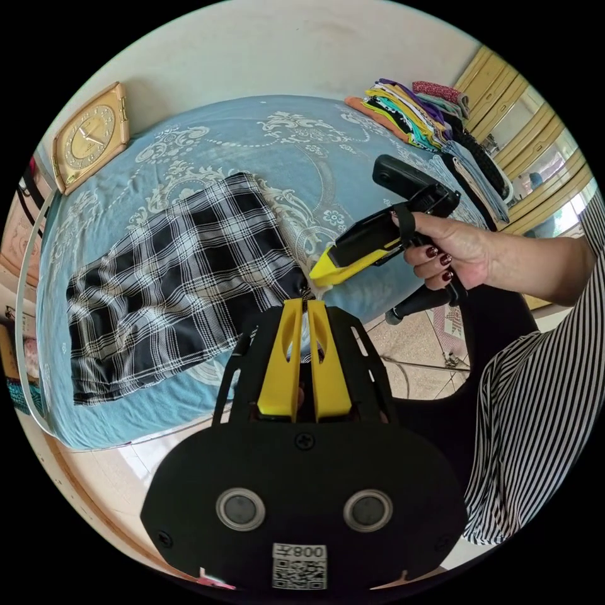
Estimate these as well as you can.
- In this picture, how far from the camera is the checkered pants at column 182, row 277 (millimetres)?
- about 238 millimetres
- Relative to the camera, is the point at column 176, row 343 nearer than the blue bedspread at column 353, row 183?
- yes
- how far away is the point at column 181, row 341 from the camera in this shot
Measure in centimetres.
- about 21.1 centimetres
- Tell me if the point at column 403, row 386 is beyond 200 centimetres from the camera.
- no
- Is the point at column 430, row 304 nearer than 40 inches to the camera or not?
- yes
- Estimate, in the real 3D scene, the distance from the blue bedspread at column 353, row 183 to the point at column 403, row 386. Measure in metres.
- about 1.193 metres
